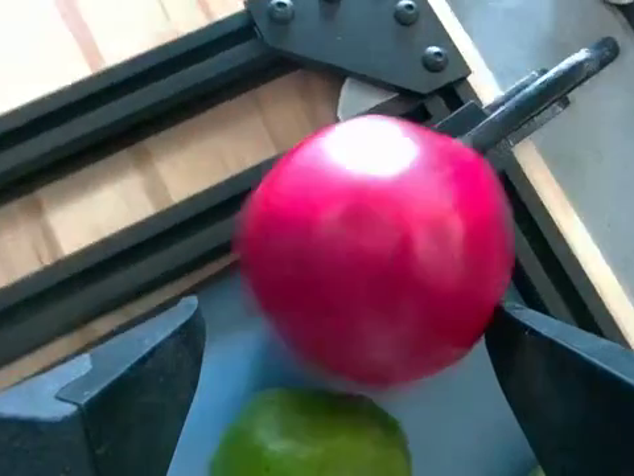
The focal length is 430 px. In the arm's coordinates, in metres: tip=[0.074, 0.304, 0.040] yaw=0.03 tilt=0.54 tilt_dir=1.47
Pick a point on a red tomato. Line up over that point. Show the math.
Red tomato: at (377, 251)
Going straight down, the gripper lands at: (347, 317)
Gap right in the image: about 0.001 m
Gap up in the image: about 0.012 m
Image right, in the arm's axes = (cos(yaw), sin(yaw)) = (cos(0.03), sin(0.03)) = (1.000, 0.030)
Image up, in the arm's axes = (-sin(yaw), cos(yaw)) = (-0.030, 1.000)
Move = gap right * image right + gap up * image up = 0.001 * (1.000, 0.030) + 0.012 * (-0.030, 1.000) = (0.001, 0.012) m
New position = tip + move = (0.074, 0.304) + (0.001, 0.012) = (0.075, 0.316) m
Distance to move = sqrt(0.001^2 + 0.012^2) = 0.012 m
Lined up before moving (within 0.02 m)? 0.012 < 0.02, so yes
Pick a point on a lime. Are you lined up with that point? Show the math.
Lime: at (311, 430)
Going straight down, the gripper lands at: (347, 317)
Gap right in the image: about -0.010 m
Gap up in the image: about -0.028 m
Image right, in the arm's axes = (cos(yaw), sin(yaw)) = (cos(0.03), sin(0.03)) = (1.000, 0.030)
Image up, in the arm's axes = (-sin(yaw), cos(yaw)) = (-0.030, 1.000)
Move = gap right * image right + gap up * image up = -0.010 * (1.000, 0.030) + (-0.028) * (-0.030, 1.000) = (-0.009, -0.028) m
New position = tip + move = (0.074, 0.304) + (-0.009, -0.028) = (0.065, 0.276) m
Distance to move = sqrt((-0.009)^2 + (-0.028)^2) = 0.029 m
Lined up (within 0.02 m)? 0.029 >= 0.02, so no
